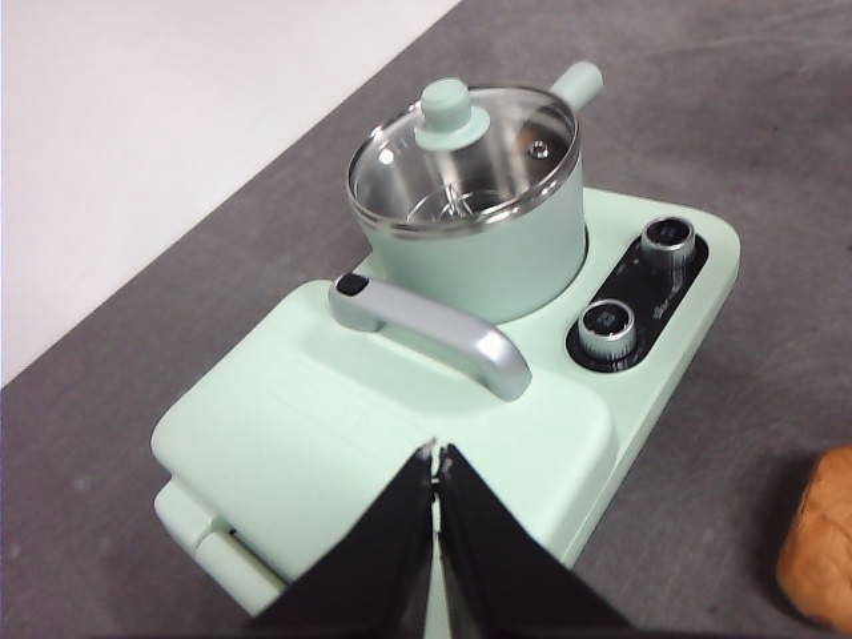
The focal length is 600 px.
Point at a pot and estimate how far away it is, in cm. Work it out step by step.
Pixel: (445, 159)
Edge pixels: (349, 173), (582, 196)
Apparent size = sqrt((582 - 349)^2 + (196 - 173)^2) = 234 px
Actual size ≈ 15.8 cm
Depth = focal length * actual size / apparent size = 600 * 15.8 / 234 = 40.5 cm
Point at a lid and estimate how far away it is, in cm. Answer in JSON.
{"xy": [471, 159], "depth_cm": 39.2}
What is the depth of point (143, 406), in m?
0.536
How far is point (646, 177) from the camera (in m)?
0.558
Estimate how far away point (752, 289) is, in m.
0.443
